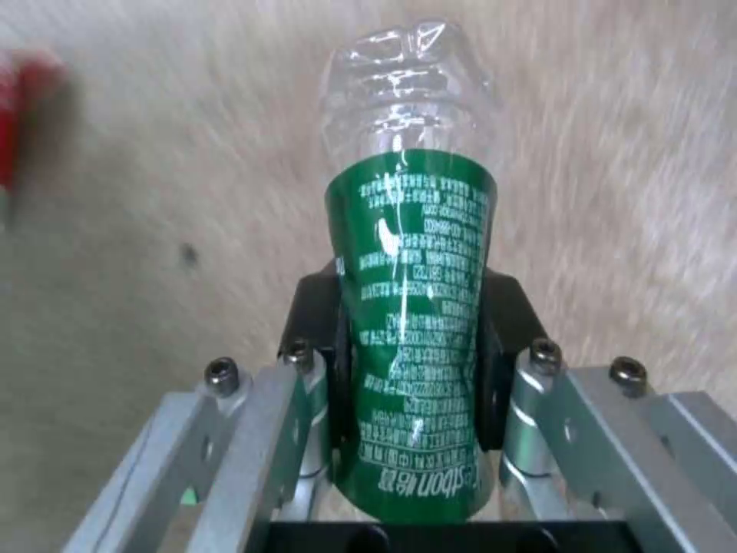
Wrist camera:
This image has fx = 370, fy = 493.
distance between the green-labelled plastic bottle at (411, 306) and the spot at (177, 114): 0.250m
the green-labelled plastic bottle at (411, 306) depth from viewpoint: 0.096m
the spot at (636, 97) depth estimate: 0.260m
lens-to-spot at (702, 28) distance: 0.269m
